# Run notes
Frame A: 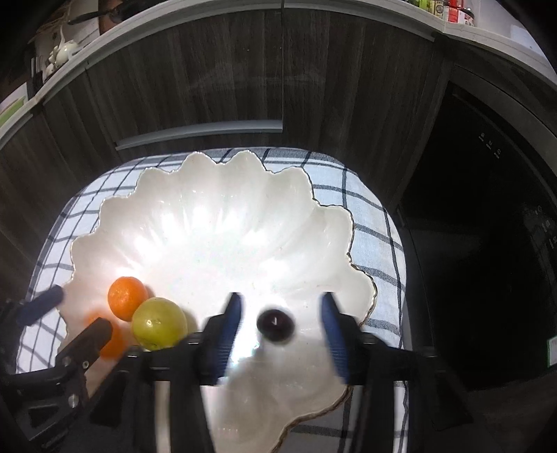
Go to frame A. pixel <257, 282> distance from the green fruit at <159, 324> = 3.8 inches
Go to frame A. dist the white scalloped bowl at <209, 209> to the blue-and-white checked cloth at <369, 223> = 7.3 inches
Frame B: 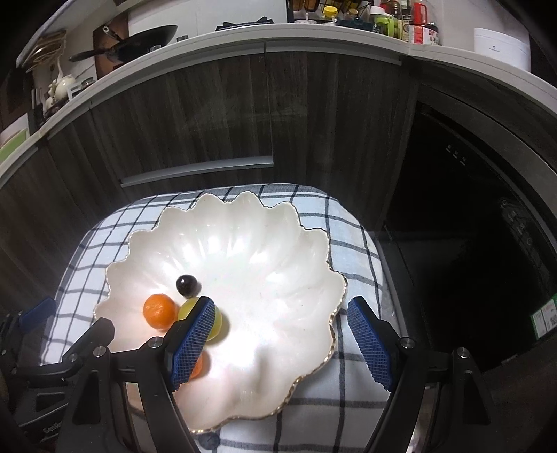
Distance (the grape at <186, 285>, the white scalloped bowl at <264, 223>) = 5.1 inches
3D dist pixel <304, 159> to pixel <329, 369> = 22.2 inches
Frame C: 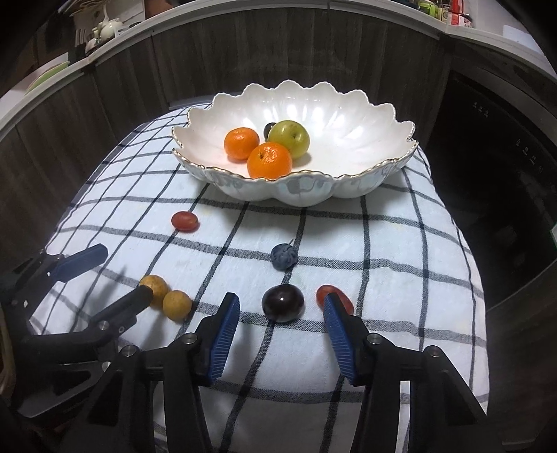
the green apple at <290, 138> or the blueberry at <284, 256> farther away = the green apple
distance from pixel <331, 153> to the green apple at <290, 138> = 2.8 inches
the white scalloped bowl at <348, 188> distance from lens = 6.2 inches
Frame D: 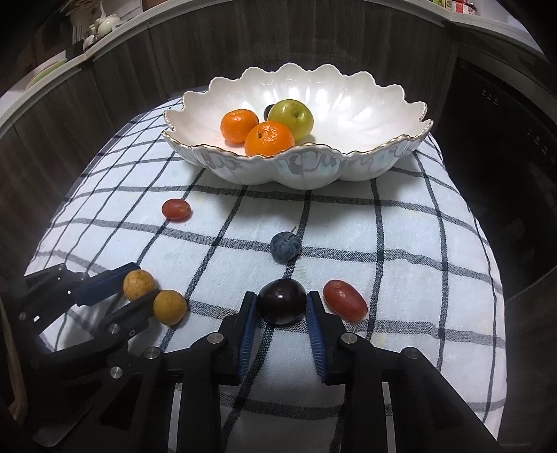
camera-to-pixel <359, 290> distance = 5.1 inches
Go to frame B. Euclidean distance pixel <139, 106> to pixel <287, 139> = 18.3 inches
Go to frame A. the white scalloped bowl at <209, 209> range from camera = 9.1 inches
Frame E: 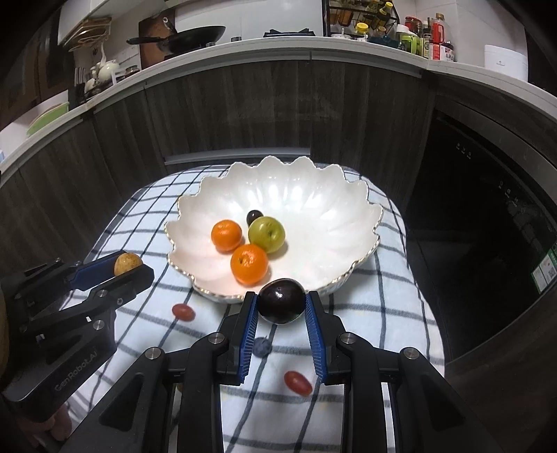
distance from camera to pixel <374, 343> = 7.6 inches
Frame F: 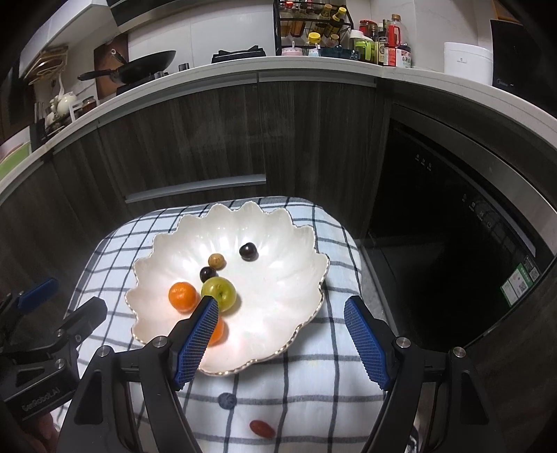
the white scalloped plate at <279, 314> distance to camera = 10.9 inches
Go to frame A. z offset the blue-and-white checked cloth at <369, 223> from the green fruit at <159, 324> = 4.2 inches
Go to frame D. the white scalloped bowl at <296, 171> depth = 5.0 inches
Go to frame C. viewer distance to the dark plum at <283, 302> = 5.2 inches
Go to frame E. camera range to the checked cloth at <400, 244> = 11.6 inches
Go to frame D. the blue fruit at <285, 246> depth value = 5.5 inches
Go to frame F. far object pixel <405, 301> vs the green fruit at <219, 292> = pixel <405, 301>
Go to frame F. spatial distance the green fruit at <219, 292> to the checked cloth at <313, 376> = 6.2 inches
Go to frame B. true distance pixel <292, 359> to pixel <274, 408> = 2.5 inches
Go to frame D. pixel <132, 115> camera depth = 25.7 inches
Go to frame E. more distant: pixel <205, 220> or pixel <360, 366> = pixel <205, 220>
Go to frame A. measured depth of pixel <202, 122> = 19.8 inches
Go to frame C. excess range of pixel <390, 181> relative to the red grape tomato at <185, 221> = 1.4 inches
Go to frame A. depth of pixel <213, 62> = 14.1 inches
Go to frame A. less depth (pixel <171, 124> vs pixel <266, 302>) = pixel <266, 302>
